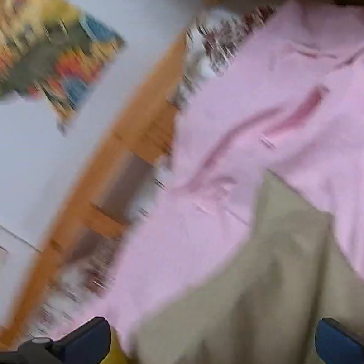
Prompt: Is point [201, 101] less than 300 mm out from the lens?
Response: No.

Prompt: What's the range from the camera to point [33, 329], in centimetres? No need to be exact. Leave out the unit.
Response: 65

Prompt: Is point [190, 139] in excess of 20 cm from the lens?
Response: Yes.

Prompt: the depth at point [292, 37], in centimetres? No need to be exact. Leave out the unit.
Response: 32

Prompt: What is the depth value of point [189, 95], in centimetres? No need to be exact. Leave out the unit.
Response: 49

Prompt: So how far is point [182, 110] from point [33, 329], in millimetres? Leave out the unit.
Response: 559

